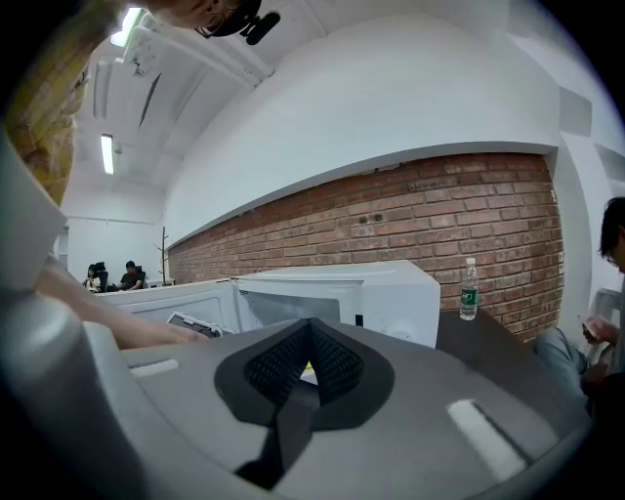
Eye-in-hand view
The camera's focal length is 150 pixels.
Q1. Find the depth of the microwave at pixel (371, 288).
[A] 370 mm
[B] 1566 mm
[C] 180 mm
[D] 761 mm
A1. [C] 180 mm

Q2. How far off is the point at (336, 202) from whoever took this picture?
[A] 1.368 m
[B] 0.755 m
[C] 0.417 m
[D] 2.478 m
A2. [B] 0.755 m

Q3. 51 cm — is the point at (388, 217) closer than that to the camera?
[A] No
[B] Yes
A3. [A] No

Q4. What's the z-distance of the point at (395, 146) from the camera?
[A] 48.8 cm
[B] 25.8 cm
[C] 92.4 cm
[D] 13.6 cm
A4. [A] 48.8 cm

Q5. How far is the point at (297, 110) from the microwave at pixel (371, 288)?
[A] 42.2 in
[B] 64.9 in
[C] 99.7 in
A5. [A] 42.2 in

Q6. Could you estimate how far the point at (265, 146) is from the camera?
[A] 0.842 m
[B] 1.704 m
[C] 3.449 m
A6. [A] 0.842 m

